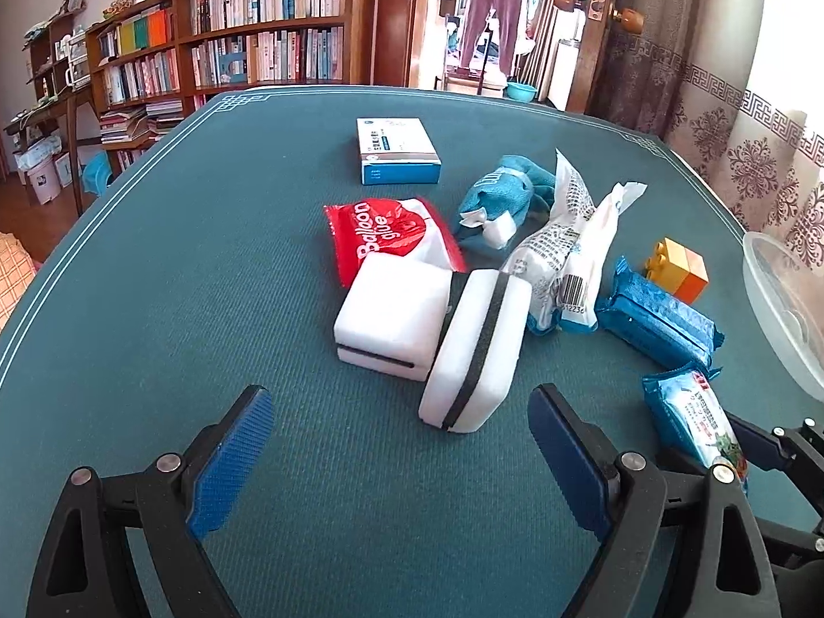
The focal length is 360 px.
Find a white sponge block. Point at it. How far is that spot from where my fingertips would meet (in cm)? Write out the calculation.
Where the fingertips would meet: pixel (402, 382), depth ≈ 13.1 cm
White sponge block: pixel (389, 320), depth ≈ 15.0 cm
Ahead = object depth − fingertip depth = 15.0 − 13.1 = 1.9 cm
Right of the fingertips ≈ -0.6 cm
Down from the fingertips ≈ -2.2 cm
Total distance = √(ahead² + right² + down²) = √(1.9² + (-0.6)² + (-2.2)²) = 3.0 cm
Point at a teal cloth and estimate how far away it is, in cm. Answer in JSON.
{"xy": [194, 283], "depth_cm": 19.3}
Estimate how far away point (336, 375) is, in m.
0.160
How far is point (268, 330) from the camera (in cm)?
17.5
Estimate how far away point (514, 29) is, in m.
1.902
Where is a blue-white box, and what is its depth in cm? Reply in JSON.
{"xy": [395, 149], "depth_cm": 27.7}
